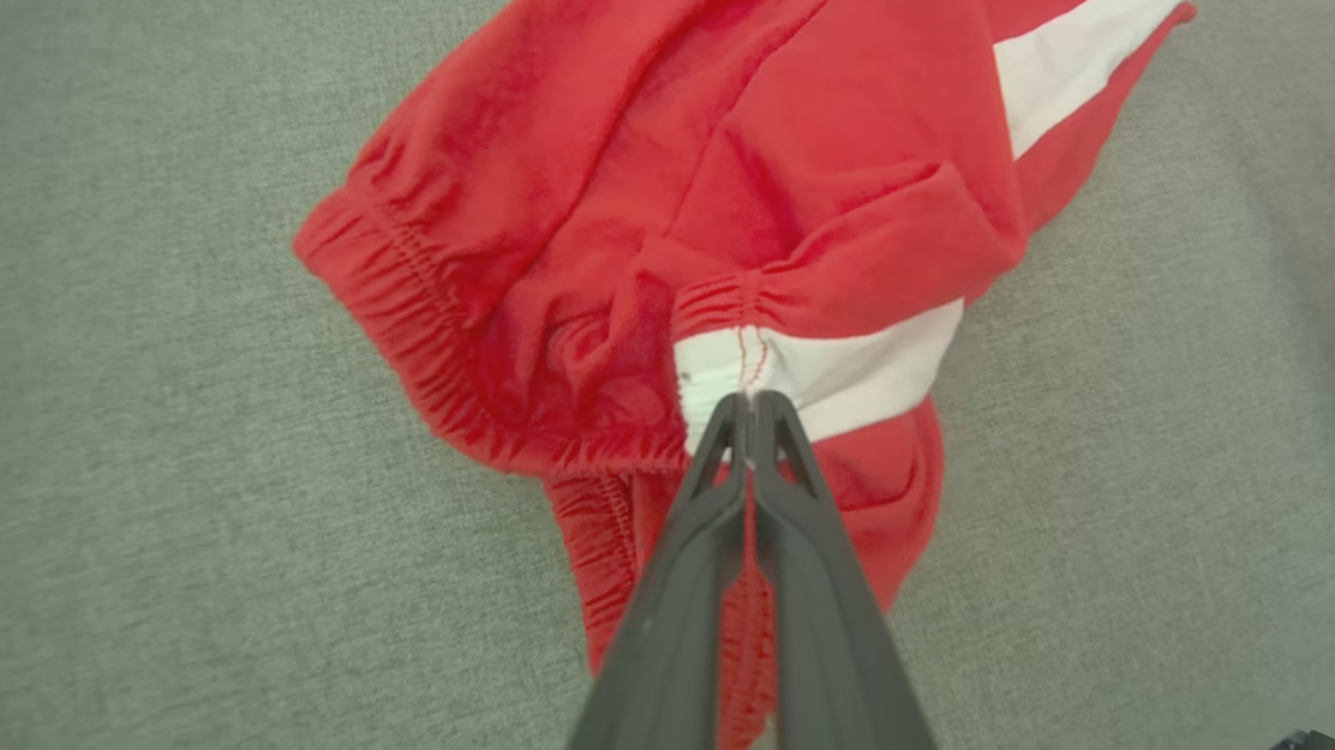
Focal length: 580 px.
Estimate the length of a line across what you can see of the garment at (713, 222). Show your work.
Physical span: about 14.0 cm
Opposite edges: (427, 79), (948, 340)
Apparent span = sqrt((948 - 427)^2 + (340 - 79)^2) = 583 px
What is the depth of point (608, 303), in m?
0.15
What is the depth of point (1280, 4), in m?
0.25
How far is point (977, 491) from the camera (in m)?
0.17
